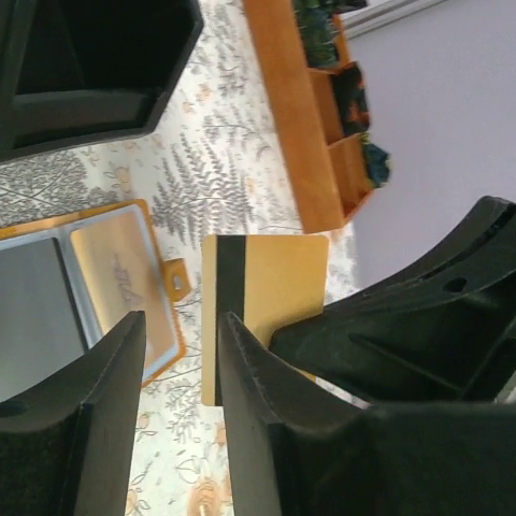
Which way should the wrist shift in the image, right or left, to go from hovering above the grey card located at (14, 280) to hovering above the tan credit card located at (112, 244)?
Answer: Right
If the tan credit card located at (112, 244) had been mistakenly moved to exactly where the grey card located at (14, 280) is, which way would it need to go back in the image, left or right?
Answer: Right
